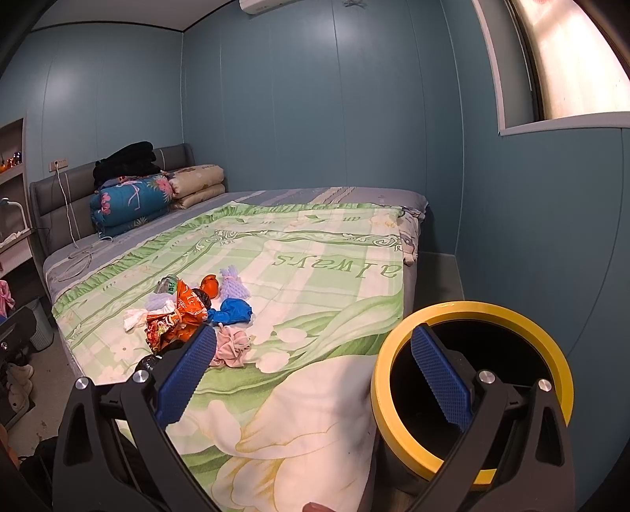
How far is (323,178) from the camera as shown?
183.3 cm

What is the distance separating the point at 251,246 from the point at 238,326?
40.1 cm

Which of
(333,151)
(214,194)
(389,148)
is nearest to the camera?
(389,148)

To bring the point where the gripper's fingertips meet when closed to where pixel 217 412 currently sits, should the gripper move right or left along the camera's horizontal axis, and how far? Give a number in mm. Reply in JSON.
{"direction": "left", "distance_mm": 127}

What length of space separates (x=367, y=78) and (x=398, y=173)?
29.79 inches

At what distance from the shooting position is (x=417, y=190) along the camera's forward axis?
61.80 inches

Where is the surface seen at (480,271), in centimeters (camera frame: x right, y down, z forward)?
(75.4, 7.1, 91.3)

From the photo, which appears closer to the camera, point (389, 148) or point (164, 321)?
point (164, 321)

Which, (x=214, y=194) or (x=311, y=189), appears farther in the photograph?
(x=214, y=194)

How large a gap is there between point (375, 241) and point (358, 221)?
0.580 ft

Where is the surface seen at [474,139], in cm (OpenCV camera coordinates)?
(88.6, -64.8, 101.3)

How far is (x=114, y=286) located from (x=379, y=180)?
66.51 inches

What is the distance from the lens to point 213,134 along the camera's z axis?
2081 mm

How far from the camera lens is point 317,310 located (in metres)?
0.46

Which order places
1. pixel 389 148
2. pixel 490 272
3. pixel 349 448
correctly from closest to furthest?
pixel 349 448 < pixel 490 272 < pixel 389 148

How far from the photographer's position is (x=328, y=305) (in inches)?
18.19

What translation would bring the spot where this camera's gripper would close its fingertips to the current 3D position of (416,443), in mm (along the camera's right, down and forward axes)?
(86, 124, 17)

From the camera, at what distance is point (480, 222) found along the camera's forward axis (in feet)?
3.23

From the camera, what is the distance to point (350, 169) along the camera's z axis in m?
1.72

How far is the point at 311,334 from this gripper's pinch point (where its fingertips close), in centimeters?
27.9

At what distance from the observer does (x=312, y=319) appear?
43.1cm

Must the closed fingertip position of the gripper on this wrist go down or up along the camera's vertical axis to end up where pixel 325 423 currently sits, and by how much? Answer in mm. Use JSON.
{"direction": "down", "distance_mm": 163}

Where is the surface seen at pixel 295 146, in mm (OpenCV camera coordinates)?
(-155, -884, 1812)

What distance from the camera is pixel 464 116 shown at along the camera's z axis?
45.44 inches

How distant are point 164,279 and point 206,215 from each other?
0.83 meters

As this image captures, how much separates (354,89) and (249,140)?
40.22 inches

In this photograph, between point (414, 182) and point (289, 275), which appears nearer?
point (289, 275)
